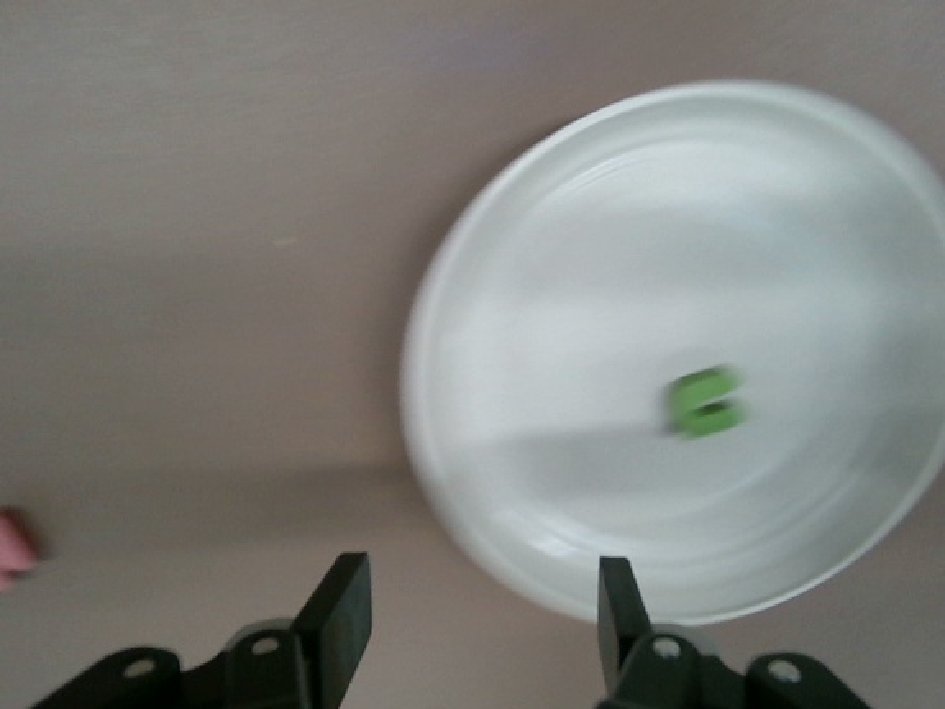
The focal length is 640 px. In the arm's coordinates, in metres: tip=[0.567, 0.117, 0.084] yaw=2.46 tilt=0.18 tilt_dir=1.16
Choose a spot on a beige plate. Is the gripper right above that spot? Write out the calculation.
Beige plate: pixel (491, 255)
Spot straight below the gripper: (487, 458)
Gap right in the image ≈ 0.004 m
Gap up in the image ≈ 0.076 m
Image right, in the arm's axes = (cos(yaw), sin(yaw)) = (cos(2.46), sin(2.46)) = (-0.777, 0.630)
Image up, in the arm's axes = (-sin(yaw), cos(yaw)) = (-0.630, -0.777)
Move = gap right * image right + gap up * image up = 0.004 * (-0.777, 0.630) + 0.076 * (-0.630, -0.777) = (-0.051, -0.057) m
Target = tip + move = (0.567, 0.117) + (-0.051, -0.057) = (0.516, 0.060) m
Length of the move = sqrt((-0.051)^2 + (-0.057)^2) = 0.076 m
Lined up (within 0.02 m)? 0.076 >= 0.02, so no
